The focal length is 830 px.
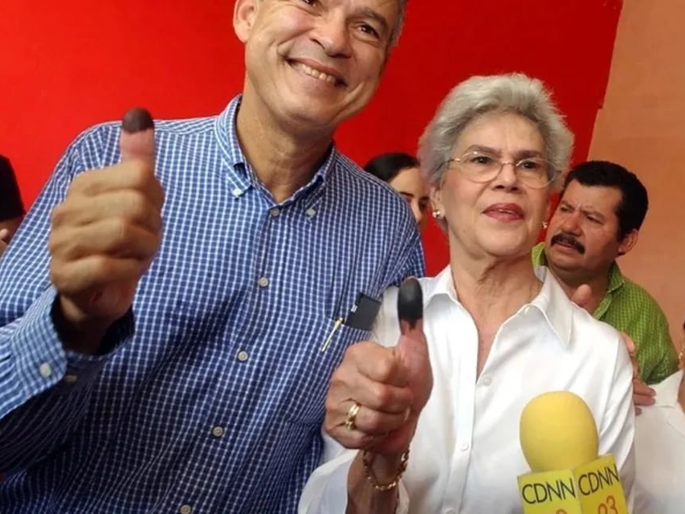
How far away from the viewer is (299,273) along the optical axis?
1.16 meters

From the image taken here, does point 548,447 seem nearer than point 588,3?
Yes

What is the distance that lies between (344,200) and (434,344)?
264 millimetres

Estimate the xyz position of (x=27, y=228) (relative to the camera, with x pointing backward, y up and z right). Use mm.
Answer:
(-1033, 36, -395)

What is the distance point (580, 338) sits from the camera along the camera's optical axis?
1301 mm

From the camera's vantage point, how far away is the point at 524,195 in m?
1.33

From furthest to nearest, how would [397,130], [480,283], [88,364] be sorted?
[397,130], [480,283], [88,364]

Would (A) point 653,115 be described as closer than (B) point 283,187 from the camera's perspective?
No

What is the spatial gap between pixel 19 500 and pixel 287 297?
437mm

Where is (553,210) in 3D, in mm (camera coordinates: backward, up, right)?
(-2852, 161, 722)

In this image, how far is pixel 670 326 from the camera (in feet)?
10.3

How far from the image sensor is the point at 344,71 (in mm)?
1133

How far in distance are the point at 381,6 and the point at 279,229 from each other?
1.11 ft

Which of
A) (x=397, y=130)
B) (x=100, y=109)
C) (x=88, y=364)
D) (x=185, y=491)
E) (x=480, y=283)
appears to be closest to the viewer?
(x=88, y=364)

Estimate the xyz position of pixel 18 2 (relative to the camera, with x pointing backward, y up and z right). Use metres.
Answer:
(-2.22, 0.69, -0.87)

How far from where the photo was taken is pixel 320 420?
46.3 inches

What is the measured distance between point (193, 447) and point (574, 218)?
1.71 meters

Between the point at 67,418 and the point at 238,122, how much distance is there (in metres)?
0.49

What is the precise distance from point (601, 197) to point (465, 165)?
1303mm

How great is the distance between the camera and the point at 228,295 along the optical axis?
43.6 inches

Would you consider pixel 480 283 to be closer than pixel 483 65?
Yes

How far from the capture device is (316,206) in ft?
3.96

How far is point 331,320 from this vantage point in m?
1.16
